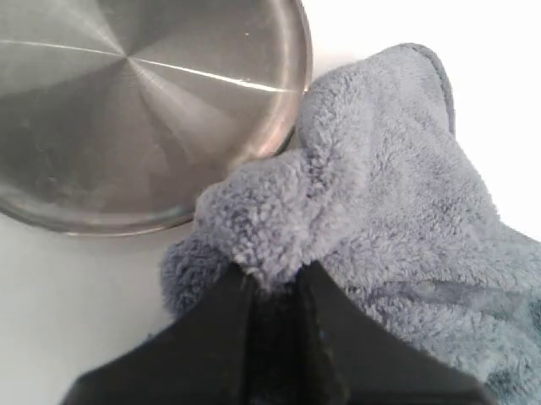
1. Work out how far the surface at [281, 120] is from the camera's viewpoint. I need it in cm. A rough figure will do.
Approximately 29 cm.
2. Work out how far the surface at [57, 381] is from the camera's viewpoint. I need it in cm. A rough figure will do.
Approximately 25 cm.
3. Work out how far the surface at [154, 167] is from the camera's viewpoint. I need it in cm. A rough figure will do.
Approximately 28 cm.
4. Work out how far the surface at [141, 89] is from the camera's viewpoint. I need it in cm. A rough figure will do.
Approximately 29 cm.
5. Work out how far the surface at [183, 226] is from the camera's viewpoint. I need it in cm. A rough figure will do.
Approximately 28 cm.
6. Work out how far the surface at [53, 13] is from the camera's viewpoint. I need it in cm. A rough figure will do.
Approximately 30 cm.
